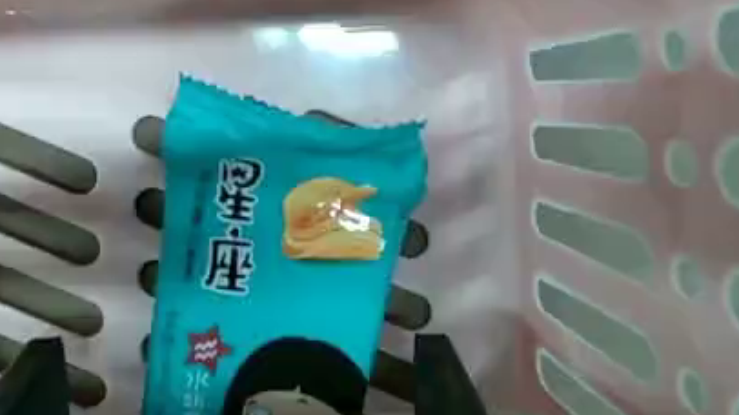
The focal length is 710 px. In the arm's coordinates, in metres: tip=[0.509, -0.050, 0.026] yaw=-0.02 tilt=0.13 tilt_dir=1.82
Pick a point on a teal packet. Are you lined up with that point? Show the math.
Teal packet: pixel (288, 208)
Spot straight below the gripper: (245, 350)
Error right in the picture: about 0.010 m
Error up in the picture: about 0.033 m
Picture right, in the arm's axes = (cos(yaw), sin(yaw)) = (cos(-0.02), sin(-0.02)) = (1.000, -0.020)
Picture up, in the arm's axes = (-sin(yaw), cos(yaw)) = (0.020, 1.000)
Move = error right * picture right + error up * picture up = 0.010 * (1.000, -0.020) + 0.033 * (0.020, 1.000) = (0.011, 0.033) m
New position = tip + move = (0.509, -0.050) + (0.011, 0.033) = (0.520, -0.017) m
Distance to move = sqrt(0.011^2 + 0.033^2) = 0.035 m
Lined up (within 0.02 m)? 0.035 >= 0.02, so no
